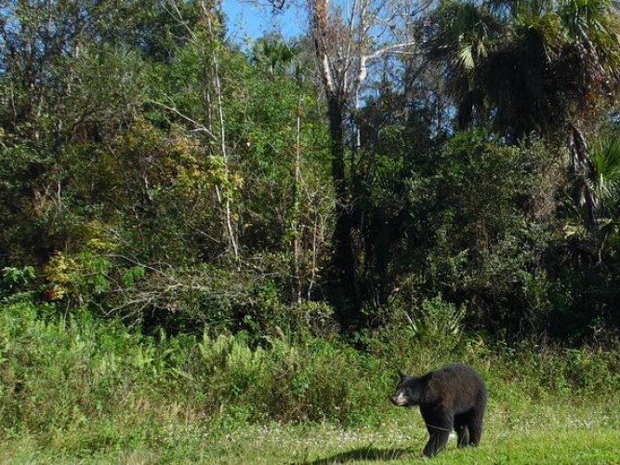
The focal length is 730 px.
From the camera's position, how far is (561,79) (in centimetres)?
1662

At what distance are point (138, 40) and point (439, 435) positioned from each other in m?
20.3

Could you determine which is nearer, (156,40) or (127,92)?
(127,92)

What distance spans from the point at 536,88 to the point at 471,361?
21.1ft

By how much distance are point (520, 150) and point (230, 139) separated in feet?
21.3

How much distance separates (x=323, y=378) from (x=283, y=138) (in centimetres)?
679

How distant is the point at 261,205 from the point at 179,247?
2.07m

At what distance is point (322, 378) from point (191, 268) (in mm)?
4916

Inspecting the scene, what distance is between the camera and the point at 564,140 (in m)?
17.0

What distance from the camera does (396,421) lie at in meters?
11.1

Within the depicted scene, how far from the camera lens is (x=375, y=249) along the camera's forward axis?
58.3ft

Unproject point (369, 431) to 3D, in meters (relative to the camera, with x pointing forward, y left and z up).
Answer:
(10.68, -0.87, -2.89)

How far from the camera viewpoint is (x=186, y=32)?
19.4 metres

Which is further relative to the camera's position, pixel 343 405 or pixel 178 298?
pixel 178 298

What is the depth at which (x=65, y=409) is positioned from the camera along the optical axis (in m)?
10.1

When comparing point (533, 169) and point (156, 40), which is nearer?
point (533, 169)

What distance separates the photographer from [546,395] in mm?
13034

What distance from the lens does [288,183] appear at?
1641 centimetres

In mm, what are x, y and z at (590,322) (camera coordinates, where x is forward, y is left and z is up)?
(16028, -6132, -1959)

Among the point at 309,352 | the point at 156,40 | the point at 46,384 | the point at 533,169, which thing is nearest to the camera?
the point at 46,384

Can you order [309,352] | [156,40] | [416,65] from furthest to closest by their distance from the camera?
[156,40], [416,65], [309,352]

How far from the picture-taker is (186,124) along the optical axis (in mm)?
17697

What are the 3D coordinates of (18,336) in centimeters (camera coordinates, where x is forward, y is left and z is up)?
(1135, 450, -160)
